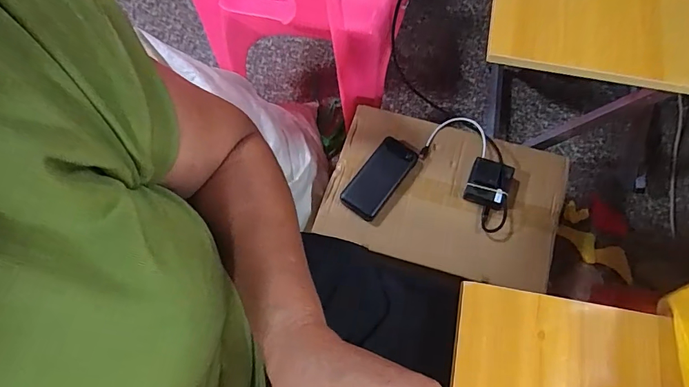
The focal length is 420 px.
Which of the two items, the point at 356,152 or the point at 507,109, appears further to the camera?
the point at 507,109

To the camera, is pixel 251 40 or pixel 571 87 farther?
pixel 571 87

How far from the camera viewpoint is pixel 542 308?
0.374 meters

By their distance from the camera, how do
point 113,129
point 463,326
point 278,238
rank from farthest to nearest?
point 463,326
point 278,238
point 113,129

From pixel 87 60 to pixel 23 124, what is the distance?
4.8 cm

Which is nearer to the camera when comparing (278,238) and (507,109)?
(278,238)

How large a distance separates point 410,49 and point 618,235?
27.39 inches

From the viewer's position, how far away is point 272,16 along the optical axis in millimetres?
747

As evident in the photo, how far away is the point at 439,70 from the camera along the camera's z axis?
111.4 centimetres

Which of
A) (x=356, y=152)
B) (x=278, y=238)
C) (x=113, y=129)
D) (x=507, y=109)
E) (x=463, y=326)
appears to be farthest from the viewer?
(x=507, y=109)

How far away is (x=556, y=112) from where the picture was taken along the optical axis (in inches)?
40.54

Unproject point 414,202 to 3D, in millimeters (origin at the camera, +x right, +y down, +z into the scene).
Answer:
(131, 17, 759)

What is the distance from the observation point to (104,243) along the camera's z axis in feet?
0.618

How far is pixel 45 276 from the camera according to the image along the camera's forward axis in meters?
0.168

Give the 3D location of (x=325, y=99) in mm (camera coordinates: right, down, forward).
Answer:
(-44, -232, 1039)

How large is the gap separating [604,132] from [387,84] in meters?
0.541

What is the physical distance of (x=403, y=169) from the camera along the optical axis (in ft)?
2.454

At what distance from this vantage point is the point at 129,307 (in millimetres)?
190

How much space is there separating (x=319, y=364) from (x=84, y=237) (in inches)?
4.62

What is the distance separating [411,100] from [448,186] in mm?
376

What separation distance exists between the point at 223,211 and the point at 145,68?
10.0 cm

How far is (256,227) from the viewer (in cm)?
27.9

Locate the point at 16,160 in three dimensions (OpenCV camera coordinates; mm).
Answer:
(-119, -12, 158)
